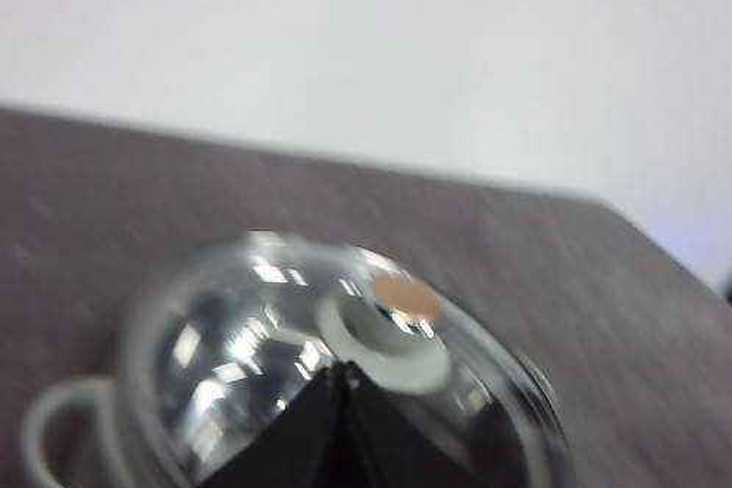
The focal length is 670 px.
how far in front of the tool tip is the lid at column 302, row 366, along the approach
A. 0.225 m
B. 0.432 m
A.
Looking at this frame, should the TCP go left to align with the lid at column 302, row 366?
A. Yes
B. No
A.
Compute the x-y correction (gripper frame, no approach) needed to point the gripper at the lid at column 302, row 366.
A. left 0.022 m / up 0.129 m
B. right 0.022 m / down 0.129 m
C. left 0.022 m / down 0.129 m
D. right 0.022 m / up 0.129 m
C.
